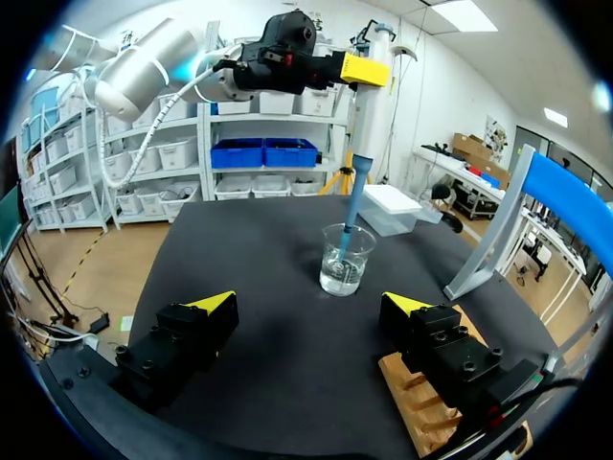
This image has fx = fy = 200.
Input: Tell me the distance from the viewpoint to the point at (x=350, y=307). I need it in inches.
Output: Close to 9.9 inches.
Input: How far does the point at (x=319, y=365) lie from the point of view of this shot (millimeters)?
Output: The point at (x=319, y=365) sits about 177 millimeters away.
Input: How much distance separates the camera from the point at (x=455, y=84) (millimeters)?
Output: I'd estimate 1955 millimeters.
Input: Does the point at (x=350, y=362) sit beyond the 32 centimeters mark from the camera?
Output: nope
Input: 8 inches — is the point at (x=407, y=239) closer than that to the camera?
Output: nope
